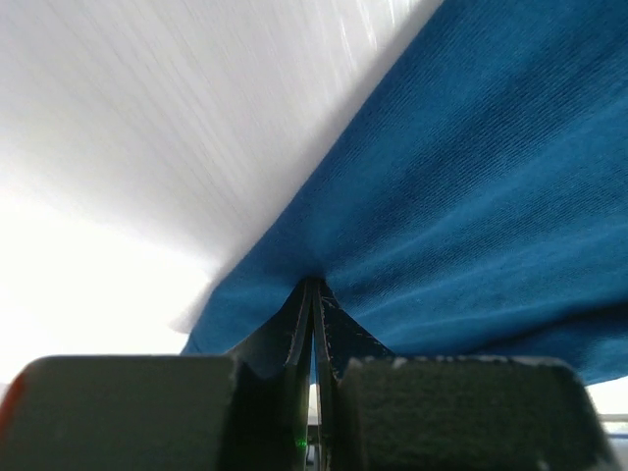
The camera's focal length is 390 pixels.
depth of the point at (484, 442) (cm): 3.0
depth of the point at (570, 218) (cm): 9.9
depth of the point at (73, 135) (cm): 9.1
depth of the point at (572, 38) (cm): 6.9
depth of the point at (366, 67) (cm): 7.1
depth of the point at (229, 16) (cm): 6.5
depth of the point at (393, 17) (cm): 6.4
